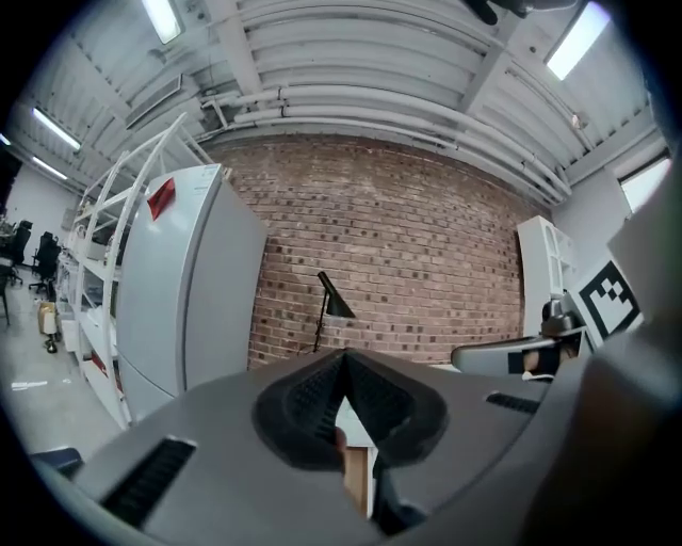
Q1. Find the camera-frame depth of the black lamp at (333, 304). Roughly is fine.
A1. 75 cm

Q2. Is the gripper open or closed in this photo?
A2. The gripper appears to be closed, with its fingertips meeting.

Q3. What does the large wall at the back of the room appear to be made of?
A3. The wall appears to be made of bricks.

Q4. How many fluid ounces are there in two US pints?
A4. 32 fluid ounces

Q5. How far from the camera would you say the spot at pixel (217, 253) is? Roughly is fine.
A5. 53 cm

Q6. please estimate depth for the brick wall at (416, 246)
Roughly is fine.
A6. 100 cm

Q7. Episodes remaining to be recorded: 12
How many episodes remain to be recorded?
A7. 12 episodes

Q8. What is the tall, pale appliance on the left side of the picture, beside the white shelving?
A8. A refrigerator

